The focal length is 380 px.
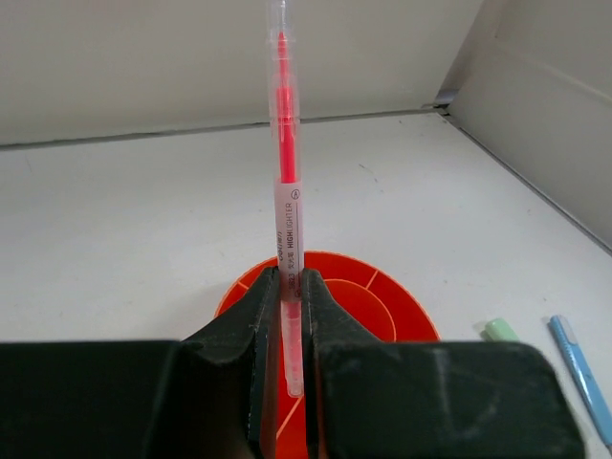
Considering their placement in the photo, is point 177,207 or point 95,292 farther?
point 177,207

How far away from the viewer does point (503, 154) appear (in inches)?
28.26

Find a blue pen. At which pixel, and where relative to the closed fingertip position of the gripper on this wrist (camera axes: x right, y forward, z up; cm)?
[579,368], offset (27.1, 21.4, -11.5)

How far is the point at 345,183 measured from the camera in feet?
1.65

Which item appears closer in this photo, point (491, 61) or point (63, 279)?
point (63, 279)

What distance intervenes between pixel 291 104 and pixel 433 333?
0.636ft

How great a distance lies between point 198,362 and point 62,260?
1.175 feet

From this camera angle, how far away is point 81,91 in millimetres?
425

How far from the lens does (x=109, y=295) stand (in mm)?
320

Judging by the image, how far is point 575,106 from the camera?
60.5 cm

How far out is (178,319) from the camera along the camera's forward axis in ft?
1.04

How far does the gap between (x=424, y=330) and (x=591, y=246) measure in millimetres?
426

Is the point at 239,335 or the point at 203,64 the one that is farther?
the point at 203,64

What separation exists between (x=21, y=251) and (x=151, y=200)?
125 mm

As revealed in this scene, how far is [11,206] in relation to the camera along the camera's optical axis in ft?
1.19

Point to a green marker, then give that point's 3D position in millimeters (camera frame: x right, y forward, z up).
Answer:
(497, 330), at (186, 366, -94)

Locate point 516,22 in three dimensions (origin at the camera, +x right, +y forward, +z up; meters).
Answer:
(0.375, 0.667, 0.383)

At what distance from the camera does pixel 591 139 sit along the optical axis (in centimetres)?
59.1

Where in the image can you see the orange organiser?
(382,304)

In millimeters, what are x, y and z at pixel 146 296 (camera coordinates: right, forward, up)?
(-142, 327, -54)
